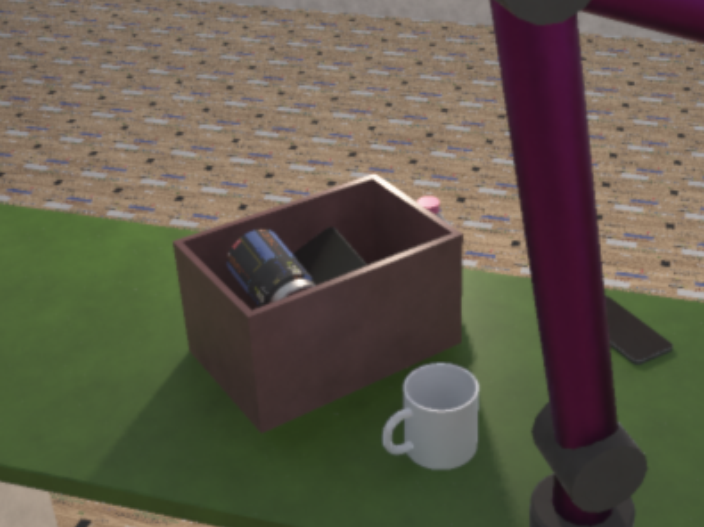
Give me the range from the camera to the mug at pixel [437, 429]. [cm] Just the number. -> 115
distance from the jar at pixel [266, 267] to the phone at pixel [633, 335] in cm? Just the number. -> 50
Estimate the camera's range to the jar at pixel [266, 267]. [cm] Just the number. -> 124
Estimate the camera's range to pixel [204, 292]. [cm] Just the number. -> 126
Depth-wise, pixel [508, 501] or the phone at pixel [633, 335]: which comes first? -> pixel [508, 501]
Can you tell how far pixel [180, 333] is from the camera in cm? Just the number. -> 142
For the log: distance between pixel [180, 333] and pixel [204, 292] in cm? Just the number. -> 18
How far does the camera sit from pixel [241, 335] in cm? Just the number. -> 119
